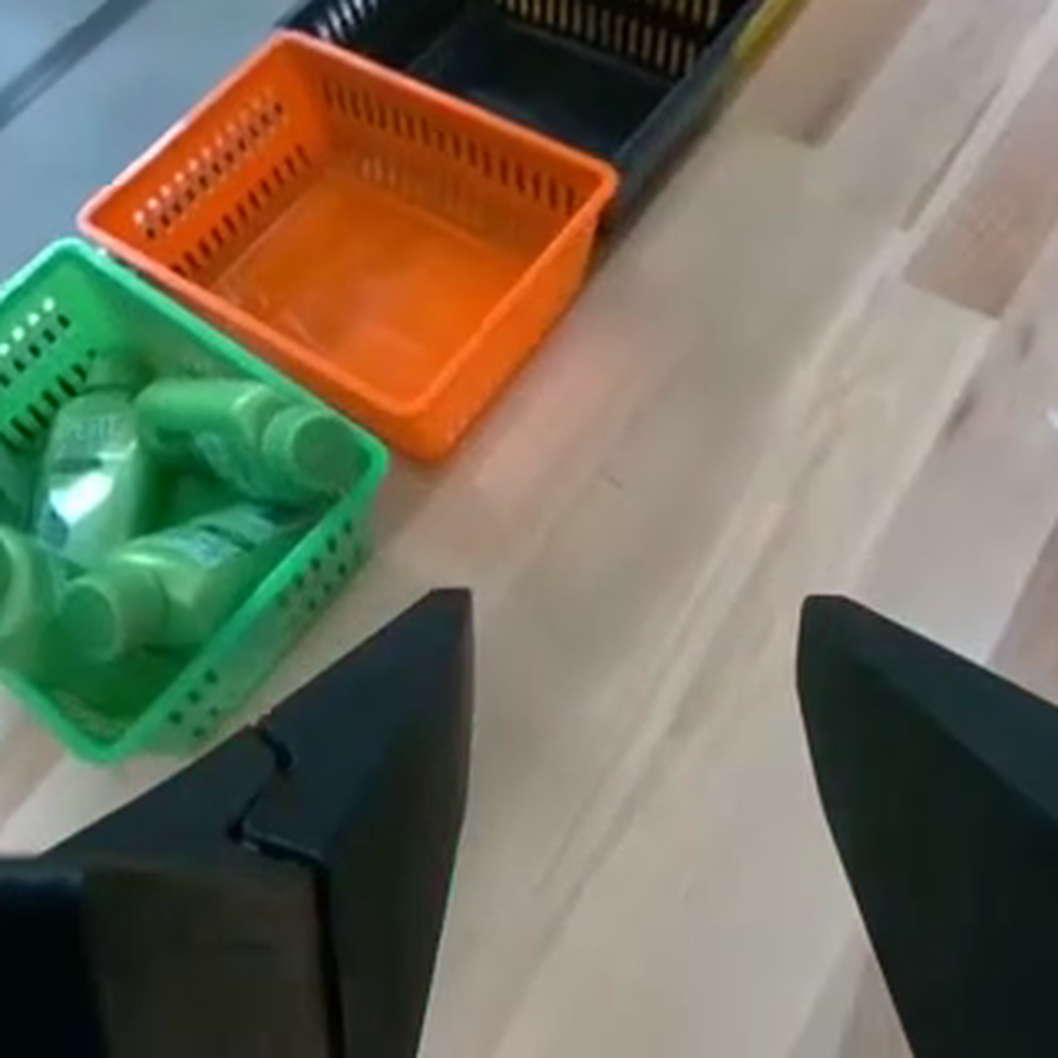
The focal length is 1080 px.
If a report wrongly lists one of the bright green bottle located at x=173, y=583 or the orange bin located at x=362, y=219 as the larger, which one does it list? The bright green bottle
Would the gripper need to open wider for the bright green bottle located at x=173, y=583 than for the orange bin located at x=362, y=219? No
